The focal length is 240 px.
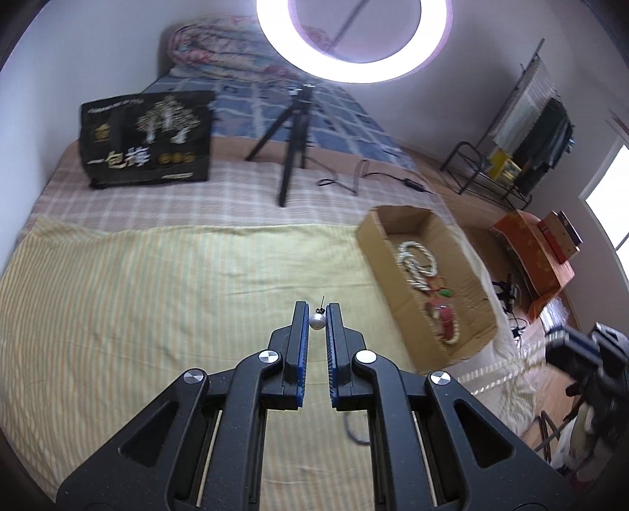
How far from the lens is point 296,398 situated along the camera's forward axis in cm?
6.7

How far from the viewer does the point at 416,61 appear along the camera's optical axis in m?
0.262

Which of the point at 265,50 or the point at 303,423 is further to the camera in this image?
the point at 265,50

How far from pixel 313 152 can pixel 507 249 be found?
165.5 centimetres

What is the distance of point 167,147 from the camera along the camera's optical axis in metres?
0.297

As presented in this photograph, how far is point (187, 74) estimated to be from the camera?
0.715 metres

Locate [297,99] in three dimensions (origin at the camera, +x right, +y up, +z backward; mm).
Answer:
(-27, 229, -323)

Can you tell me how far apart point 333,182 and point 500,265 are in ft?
4.735

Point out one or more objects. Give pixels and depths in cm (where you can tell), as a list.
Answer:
- orange box (535,252)
- small pearl earring (317,321): 11.7 cm
- yellow striped cloth (157,299): 22.7 cm
- black printed bag (146,142): 27.5 cm
- small black tripod (291,146): 36.1 cm
- open cardboard box (393,252)

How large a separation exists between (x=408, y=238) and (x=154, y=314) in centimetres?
43.0

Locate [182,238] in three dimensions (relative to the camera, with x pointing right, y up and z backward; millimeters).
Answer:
(-176, 13, -286)

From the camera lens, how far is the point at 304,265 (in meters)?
0.329

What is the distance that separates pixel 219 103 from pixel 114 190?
47.4 cm

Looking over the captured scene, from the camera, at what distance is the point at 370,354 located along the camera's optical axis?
0.080 meters

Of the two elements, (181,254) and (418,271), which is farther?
(418,271)

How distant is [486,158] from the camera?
160.2 centimetres

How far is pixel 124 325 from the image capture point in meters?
0.191

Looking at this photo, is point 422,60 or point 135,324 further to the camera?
point 422,60
